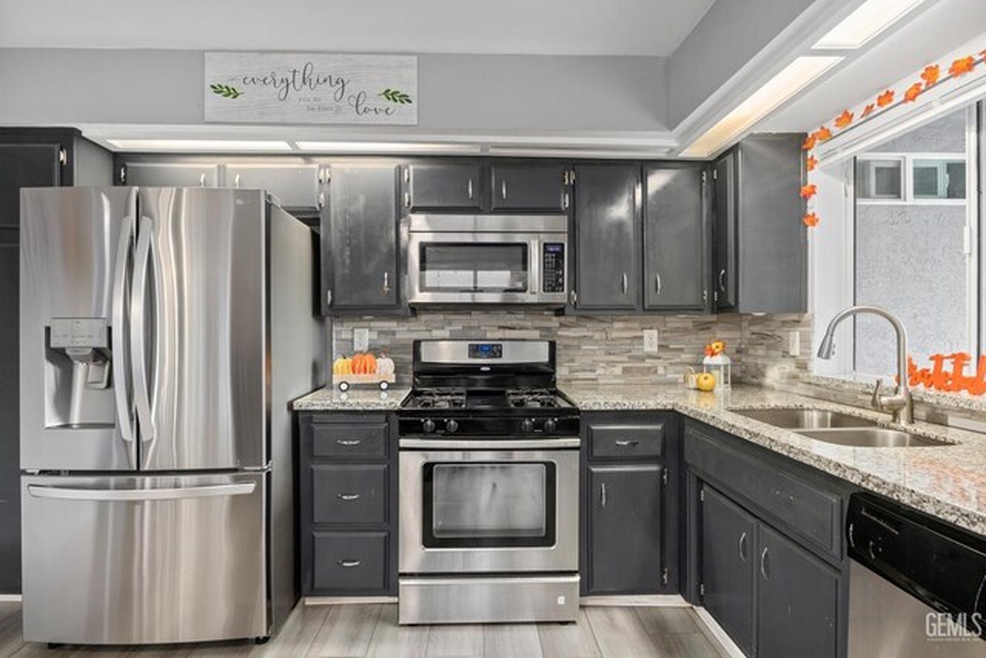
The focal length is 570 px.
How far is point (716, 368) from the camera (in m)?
2.951
